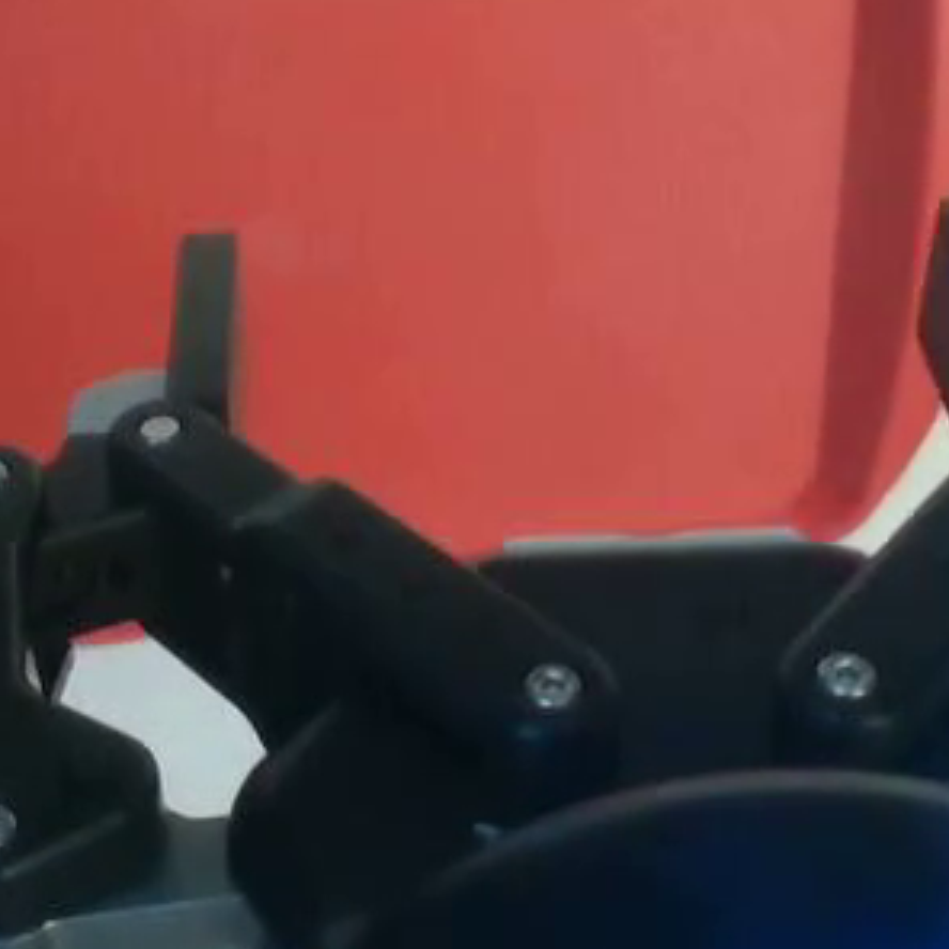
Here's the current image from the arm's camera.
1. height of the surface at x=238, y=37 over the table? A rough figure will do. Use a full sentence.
The surface at x=238, y=37 is 0 centimetres above the table.
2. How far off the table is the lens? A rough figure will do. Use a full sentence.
The lens's height over the table is 48 centimetres.
